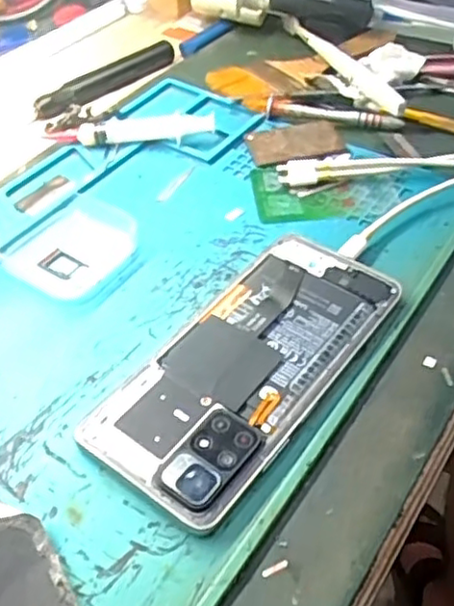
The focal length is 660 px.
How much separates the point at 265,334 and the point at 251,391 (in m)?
0.032

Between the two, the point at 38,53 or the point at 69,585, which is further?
the point at 38,53

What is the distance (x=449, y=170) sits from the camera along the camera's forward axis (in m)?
0.391

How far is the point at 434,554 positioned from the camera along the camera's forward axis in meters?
0.924

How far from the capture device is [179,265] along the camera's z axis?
0.353 metres

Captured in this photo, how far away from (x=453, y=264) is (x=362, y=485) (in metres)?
0.142

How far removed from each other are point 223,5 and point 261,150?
7.18 inches

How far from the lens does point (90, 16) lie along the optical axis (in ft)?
1.869

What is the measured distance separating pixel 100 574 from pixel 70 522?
2.5cm

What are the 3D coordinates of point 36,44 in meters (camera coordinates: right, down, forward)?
(-0.161, -0.217, 0.550)

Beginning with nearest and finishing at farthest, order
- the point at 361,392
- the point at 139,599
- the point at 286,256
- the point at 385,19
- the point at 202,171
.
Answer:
the point at 139,599
the point at 361,392
the point at 286,256
the point at 202,171
the point at 385,19

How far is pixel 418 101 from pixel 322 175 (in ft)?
0.425

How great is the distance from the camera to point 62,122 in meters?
0.458

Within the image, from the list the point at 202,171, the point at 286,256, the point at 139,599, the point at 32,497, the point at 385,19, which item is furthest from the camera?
the point at 385,19

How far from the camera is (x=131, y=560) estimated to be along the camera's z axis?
246 mm

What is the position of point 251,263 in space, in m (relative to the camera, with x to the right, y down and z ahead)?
(0.013, -0.021, 0.348)

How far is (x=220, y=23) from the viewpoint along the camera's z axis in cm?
54.4

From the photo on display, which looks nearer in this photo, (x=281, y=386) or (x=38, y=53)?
(x=281, y=386)

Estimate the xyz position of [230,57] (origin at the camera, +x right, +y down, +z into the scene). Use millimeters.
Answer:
(3, -201, 533)

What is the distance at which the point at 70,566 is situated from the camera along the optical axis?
0.804 feet

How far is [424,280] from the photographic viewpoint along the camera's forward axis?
0.343 m

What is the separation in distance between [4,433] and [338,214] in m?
0.216

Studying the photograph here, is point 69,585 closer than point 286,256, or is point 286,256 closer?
point 69,585
